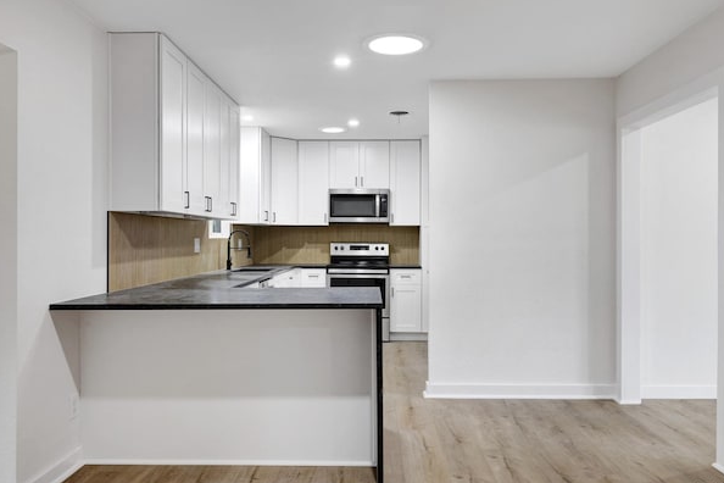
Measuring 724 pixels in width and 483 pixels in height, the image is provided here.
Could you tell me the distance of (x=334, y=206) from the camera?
20.0ft

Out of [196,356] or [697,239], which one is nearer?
[196,356]

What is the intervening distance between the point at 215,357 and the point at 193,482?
57 centimetres

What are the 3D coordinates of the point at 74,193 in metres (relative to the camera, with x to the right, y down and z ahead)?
(-1.39, -0.23, 2.56)

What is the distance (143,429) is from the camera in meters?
2.67

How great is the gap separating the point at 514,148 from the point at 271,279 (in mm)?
2315

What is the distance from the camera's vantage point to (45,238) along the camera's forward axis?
2.34 meters

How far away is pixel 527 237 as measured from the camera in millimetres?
3822

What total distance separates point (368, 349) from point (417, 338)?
11.3ft

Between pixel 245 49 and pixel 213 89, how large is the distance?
28.0 inches

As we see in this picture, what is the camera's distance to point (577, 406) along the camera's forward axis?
11.9 ft

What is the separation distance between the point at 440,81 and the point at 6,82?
2660 mm

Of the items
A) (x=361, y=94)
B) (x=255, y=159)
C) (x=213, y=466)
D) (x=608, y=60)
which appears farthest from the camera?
(x=255, y=159)

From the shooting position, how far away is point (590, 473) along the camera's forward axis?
8.52 feet

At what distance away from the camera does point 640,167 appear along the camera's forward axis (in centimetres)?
375

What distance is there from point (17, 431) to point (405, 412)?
2.17m

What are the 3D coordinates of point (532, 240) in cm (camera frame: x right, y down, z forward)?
(122, 0, 382)

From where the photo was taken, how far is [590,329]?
12.5ft

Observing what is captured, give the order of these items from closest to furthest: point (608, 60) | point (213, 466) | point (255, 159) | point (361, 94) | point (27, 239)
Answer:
point (27, 239)
point (213, 466)
point (608, 60)
point (361, 94)
point (255, 159)

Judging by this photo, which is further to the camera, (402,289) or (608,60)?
(402,289)

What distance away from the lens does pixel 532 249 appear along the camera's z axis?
12.5 ft

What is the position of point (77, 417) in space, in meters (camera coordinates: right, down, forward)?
(-1.41, 0.87, 2.63)
